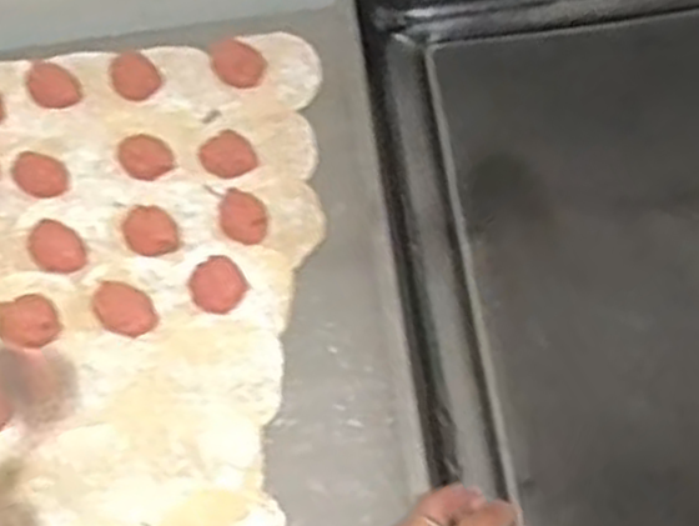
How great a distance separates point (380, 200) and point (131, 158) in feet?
0.599

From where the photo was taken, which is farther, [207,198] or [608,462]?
[207,198]

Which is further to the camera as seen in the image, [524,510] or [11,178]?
[11,178]

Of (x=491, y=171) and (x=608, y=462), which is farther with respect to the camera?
(x=491, y=171)

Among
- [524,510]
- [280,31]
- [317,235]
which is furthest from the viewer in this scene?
[280,31]

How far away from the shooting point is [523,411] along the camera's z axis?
578mm

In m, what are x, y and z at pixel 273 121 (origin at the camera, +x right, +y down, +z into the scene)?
(-0.052, -0.101, 0.725)

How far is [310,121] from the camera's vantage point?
0.718m

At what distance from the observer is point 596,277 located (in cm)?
62.1

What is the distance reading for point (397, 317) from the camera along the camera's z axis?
0.579 m

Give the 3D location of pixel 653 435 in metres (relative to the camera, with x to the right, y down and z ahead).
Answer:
(0.185, 0.105, 0.558)

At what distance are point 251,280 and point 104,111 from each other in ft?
0.643

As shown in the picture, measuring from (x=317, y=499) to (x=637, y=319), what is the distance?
9.14 inches

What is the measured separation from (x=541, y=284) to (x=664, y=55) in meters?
0.209

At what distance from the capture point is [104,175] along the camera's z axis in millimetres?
720

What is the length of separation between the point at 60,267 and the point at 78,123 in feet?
0.425

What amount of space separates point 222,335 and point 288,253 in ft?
0.237

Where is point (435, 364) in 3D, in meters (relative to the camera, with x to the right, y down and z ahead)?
(0.055, 0.065, 0.603)

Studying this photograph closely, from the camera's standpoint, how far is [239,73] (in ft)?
2.473

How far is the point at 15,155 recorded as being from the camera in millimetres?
720

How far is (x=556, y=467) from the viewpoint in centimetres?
55.5

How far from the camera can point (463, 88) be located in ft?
2.329

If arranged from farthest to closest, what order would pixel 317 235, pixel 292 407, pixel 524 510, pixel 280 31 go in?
pixel 280 31
pixel 317 235
pixel 292 407
pixel 524 510
